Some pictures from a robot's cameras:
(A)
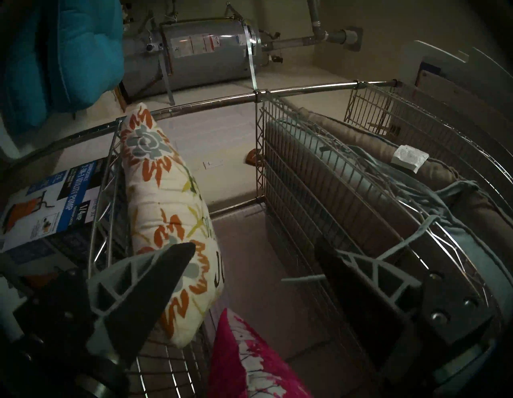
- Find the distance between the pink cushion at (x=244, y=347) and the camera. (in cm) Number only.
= 30.1
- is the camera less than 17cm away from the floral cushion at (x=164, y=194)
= no
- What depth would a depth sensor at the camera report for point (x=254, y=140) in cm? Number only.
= 130.5
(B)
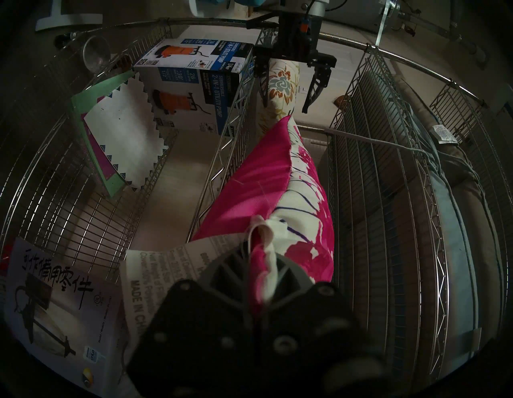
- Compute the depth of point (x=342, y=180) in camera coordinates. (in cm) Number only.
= 71.9
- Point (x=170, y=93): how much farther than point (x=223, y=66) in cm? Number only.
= 7.6
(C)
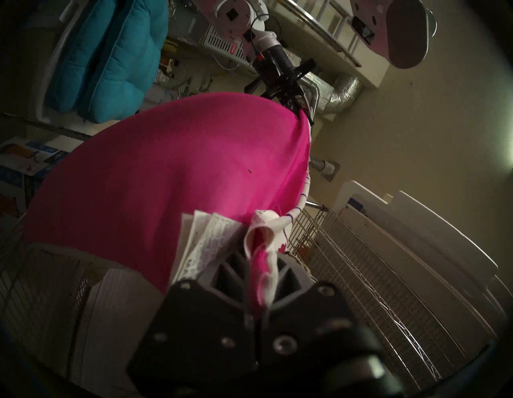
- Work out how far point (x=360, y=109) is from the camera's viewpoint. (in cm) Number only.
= 248.4
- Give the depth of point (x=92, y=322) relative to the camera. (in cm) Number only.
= 58.3
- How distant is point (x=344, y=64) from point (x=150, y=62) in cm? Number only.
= 233.7
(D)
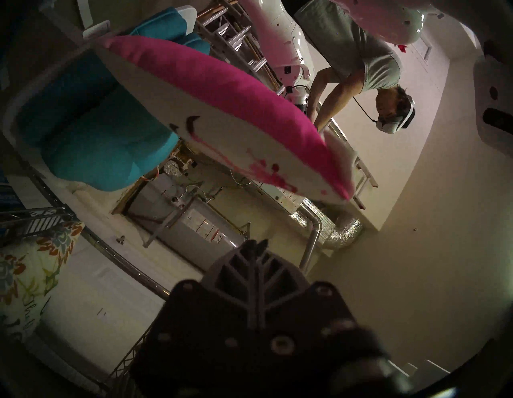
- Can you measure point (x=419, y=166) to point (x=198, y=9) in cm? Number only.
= 329.5
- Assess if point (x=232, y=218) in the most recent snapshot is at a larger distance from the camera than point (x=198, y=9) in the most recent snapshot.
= yes
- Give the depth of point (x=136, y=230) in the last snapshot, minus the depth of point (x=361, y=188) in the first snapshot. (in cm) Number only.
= 158.9
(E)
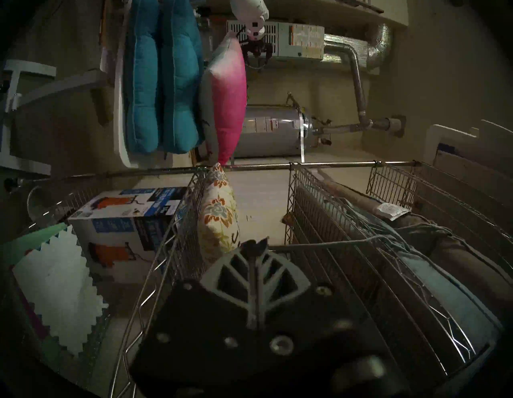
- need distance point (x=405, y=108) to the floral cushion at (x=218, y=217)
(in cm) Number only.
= 272.4
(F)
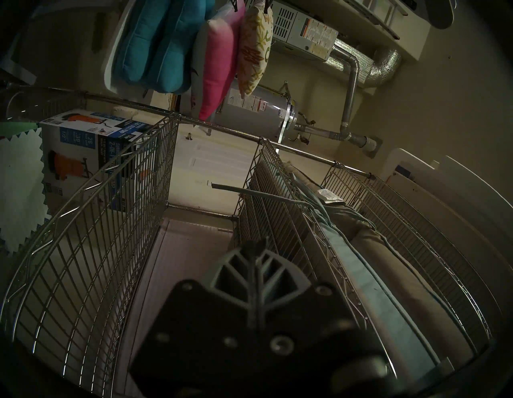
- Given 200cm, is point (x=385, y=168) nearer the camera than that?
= yes
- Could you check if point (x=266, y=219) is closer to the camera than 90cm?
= yes
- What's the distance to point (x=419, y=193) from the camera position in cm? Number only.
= 72.1
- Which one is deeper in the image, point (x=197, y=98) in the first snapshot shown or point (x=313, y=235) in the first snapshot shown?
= point (x=197, y=98) in the first snapshot shown
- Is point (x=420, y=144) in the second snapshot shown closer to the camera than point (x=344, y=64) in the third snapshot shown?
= yes
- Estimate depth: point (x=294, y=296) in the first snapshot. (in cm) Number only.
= 68.7
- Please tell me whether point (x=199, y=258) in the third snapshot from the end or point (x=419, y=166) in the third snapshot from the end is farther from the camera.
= point (x=419, y=166) in the third snapshot from the end
